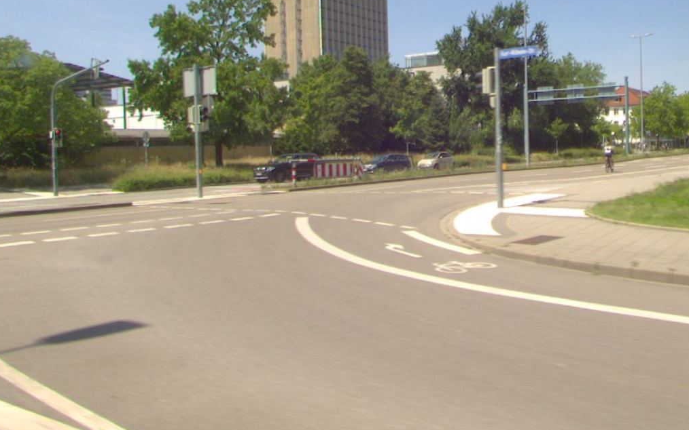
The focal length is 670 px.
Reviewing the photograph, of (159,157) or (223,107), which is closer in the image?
(223,107)

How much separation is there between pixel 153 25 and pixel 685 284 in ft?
169

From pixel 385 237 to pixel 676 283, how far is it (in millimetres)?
5415

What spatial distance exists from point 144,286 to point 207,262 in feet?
5.30

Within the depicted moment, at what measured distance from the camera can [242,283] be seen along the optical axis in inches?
329

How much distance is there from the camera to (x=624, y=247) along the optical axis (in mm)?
9482

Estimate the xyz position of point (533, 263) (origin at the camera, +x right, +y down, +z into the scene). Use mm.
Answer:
(2715, 674, 9388)

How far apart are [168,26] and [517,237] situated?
139ft

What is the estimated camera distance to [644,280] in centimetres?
783

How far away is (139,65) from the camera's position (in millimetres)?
48908

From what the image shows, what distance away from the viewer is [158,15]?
49536 millimetres

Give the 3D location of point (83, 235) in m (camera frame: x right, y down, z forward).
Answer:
(-4.65, 0.31, 12.94)

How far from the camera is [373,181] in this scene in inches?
1136

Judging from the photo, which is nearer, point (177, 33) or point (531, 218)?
point (531, 218)

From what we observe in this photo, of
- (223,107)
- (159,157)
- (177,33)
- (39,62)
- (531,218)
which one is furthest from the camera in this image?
(159,157)

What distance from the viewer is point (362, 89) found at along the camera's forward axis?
6446 cm

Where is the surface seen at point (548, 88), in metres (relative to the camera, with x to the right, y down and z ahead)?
(21.12, -12.57, 66.44)

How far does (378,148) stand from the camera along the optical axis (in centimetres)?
6798

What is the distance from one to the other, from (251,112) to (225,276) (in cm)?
3976

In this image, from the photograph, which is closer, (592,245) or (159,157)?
(592,245)

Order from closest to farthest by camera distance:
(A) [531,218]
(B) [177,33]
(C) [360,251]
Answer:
1. (C) [360,251]
2. (A) [531,218]
3. (B) [177,33]

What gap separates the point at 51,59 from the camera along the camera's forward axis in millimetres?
38230

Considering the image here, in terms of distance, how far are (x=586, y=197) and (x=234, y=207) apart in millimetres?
9159
